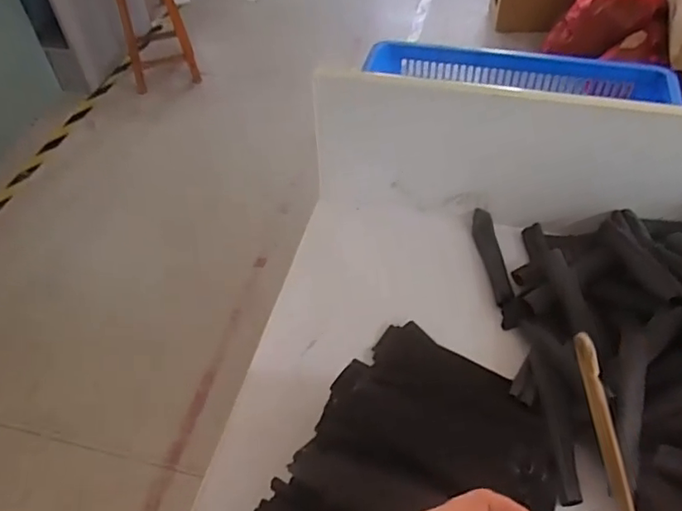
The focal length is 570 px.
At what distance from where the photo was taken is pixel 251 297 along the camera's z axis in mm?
1801

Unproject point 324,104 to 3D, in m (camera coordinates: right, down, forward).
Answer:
(-0.026, -0.235, 0.888)

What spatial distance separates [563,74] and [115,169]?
2.004 metres

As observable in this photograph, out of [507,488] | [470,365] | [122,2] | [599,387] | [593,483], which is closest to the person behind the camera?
[599,387]

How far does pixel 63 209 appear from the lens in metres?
2.379

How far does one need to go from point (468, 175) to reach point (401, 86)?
0.185 meters

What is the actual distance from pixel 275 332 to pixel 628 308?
19.63 inches

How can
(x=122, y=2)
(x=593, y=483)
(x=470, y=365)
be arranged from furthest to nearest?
(x=122, y=2) → (x=470, y=365) → (x=593, y=483)

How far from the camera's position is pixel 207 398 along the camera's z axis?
1533mm

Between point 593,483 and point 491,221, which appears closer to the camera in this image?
point 593,483

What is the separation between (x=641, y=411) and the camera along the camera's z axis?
662mm

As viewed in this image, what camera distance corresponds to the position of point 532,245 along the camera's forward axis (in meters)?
0.921

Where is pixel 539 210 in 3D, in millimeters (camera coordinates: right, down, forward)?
(326, -74, 936)

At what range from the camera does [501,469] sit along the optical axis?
0.564 metres

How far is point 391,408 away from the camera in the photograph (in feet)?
2.071

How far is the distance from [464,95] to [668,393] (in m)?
0.516

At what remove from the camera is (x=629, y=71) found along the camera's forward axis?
3.752 feet

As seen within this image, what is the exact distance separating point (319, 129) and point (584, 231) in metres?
0.440

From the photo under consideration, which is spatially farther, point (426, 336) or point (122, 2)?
point (122, 2)

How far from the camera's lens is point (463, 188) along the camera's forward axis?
95.7 centimetres

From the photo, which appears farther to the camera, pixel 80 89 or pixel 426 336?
pixel 80 89

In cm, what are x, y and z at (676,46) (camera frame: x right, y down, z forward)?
(125.2, -77.9, 212.9)

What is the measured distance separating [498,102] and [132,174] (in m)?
2.084
